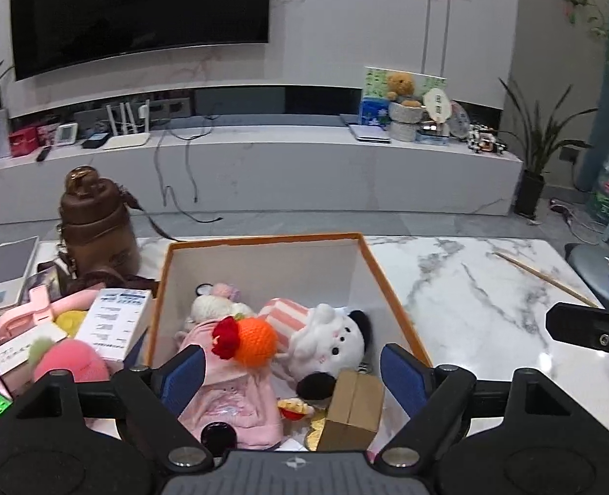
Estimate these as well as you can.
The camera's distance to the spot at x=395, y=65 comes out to 1460 millimetres.
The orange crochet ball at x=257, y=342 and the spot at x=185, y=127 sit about 1443 millimetres from each other.
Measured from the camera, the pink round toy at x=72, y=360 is 294 millimetres away.
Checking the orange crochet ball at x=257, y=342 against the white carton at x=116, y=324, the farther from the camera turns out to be the white carton.
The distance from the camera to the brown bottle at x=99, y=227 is 425 millimetres.
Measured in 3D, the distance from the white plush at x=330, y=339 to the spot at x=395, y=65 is 1491 millimetres.
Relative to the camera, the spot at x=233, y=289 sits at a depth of 400 millimetres.
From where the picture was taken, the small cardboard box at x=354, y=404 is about 277 millimetres away.
